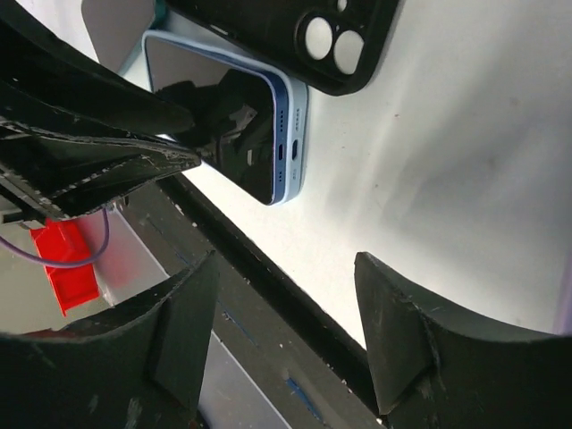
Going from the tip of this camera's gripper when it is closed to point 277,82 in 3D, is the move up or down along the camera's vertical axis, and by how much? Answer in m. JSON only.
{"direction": "up", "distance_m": 0.079}

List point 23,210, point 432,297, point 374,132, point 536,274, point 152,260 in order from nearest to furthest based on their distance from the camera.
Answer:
1. point 432,297
2. point 536,274
3. point 374,132
4. point 23,210
5. point 152,260

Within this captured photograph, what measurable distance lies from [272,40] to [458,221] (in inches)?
4.73

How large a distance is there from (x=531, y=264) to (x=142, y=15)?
0.27 metres

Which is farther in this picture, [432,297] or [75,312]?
[75,312]

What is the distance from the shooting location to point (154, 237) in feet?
1.33

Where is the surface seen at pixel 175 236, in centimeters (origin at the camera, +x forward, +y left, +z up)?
(36.0, 11.8, -2.0)

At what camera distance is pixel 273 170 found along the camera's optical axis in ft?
0.60

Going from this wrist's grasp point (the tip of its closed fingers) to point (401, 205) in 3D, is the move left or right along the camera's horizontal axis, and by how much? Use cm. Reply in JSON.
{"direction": "right", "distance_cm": 5.1}

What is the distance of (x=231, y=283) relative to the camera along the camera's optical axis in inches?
11.95

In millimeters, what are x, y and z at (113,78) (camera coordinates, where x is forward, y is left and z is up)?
(190, 97, 76)

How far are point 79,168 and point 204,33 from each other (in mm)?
107

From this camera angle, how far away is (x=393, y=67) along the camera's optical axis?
134 millimetres

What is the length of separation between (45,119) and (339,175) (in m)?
0.13

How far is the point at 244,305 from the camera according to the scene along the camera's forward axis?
0.30 m

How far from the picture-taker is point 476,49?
0.369ft

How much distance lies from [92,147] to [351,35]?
135mm

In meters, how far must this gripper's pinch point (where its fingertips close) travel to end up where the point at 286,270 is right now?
0.09

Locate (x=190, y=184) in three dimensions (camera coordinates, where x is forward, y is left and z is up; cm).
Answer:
(31.0, 8.8, 2.9)

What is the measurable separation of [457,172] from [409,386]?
3.38 inches

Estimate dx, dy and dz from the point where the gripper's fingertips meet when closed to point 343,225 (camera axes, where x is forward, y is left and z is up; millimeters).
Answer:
(34, -29, 12)

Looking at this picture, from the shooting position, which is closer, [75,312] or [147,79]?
[147,79]

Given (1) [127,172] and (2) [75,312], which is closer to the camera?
(1) [127,172]

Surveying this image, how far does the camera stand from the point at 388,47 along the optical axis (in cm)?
13.3

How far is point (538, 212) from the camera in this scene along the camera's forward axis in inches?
4.58

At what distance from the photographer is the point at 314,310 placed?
0.24 metres

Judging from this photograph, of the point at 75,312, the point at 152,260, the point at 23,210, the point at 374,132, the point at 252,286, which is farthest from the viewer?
the point at 75,312
